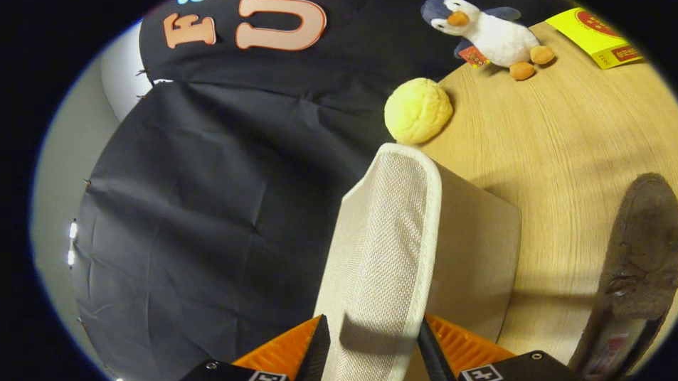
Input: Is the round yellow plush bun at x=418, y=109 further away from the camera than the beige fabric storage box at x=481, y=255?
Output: Yes.
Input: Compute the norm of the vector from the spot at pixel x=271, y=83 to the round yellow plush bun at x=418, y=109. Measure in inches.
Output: 26.4 in.
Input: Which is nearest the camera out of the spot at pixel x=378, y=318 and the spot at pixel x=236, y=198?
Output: The spot at pixel x=378, y=318.
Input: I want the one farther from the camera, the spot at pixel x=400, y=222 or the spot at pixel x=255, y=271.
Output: The spot at pixel x=255, y=271.
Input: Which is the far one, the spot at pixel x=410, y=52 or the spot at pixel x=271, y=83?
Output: The spot at pixel x=271, y=83.
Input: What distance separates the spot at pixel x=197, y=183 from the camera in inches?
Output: 31.5 in.
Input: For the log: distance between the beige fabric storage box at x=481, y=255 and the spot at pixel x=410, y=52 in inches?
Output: 27.1 in.
